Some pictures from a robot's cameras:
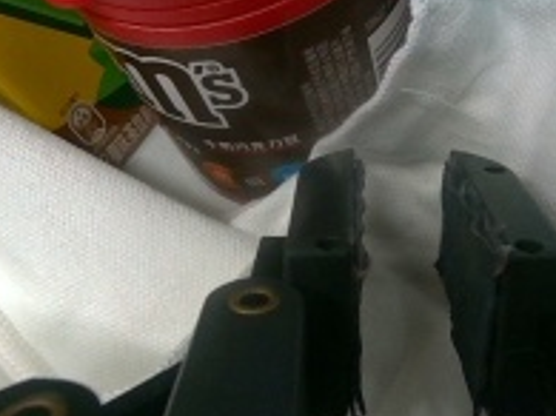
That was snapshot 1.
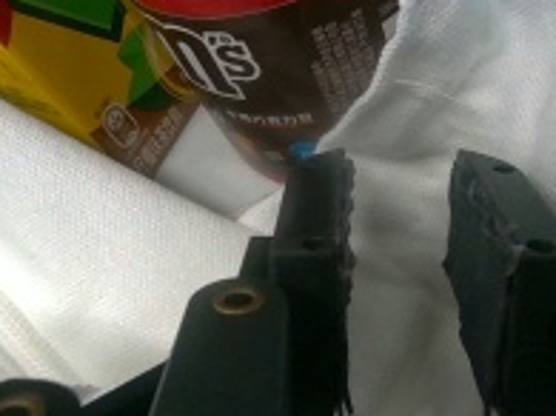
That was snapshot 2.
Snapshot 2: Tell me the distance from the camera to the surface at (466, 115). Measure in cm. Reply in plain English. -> Estimated at 9.7cm.
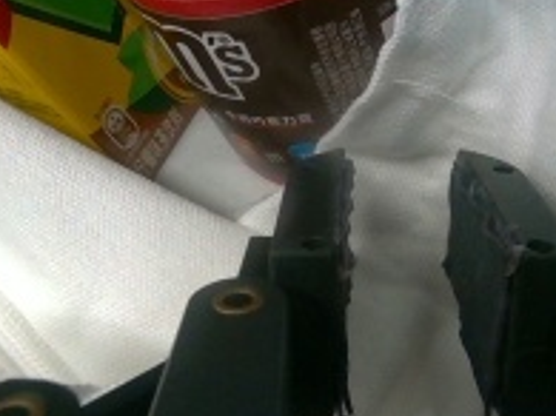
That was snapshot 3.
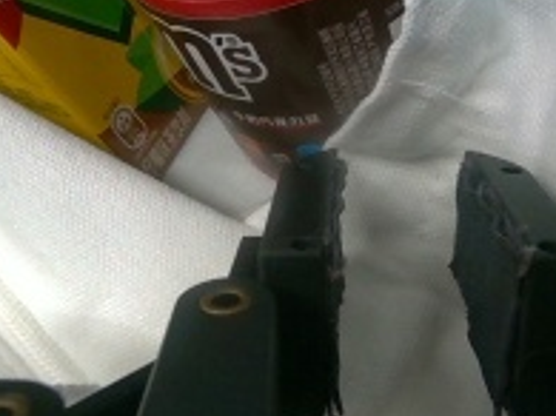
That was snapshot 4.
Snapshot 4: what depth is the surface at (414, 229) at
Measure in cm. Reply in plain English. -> Looks like 11.2cm.
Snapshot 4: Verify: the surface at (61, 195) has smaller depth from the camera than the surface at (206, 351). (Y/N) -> N
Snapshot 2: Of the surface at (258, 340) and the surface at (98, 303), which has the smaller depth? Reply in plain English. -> The surface at (258, 340).
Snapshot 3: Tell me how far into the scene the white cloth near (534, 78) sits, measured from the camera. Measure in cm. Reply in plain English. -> Around 9.2cm.
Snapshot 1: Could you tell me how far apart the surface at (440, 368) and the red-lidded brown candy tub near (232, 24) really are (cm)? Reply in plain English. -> I get 6.2cm.
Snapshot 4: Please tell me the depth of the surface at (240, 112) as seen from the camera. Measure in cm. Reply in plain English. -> Close to 12.2cm.
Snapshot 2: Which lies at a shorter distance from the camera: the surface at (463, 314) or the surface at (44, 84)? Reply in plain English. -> The surface at (463, 314) is the nearer one.
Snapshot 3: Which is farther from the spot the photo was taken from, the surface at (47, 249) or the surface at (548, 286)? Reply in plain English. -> The surface at (47, 249) sits farther back.
